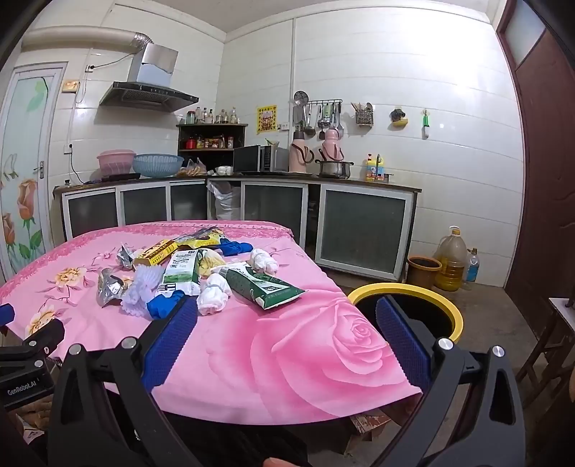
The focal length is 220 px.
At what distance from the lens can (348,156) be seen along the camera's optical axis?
6.145 ft

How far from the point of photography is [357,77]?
5.362 ft

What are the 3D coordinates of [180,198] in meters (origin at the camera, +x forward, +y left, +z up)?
(1.810, 0.974, 0.322)

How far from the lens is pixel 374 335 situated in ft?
0.859

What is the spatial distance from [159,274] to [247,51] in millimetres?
3025

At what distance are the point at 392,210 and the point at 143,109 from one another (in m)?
2.513

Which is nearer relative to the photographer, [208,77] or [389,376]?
[389,376]

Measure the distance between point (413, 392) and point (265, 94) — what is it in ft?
8.735

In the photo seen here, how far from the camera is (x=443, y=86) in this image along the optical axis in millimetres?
1262

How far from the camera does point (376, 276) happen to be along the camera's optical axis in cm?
138.1

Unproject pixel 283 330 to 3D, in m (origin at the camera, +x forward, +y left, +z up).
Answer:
(0.267, 0.006, -0.126)

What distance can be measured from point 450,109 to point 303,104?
1.437m

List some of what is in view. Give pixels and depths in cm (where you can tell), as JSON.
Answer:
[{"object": "green carton", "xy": [266, 286], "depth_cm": 34.2}, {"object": "brown pot", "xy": [424, 271], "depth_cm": 123.6}, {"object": "wooden stool", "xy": [553, 345]}]

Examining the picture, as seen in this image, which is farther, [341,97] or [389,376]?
[341,97]

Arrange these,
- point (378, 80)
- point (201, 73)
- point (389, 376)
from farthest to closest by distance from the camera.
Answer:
point (201, 73), point (378, 80), point (389, 376)

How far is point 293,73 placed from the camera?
1.917 m

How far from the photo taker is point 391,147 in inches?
65.48

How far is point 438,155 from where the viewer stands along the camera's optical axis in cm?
147.2
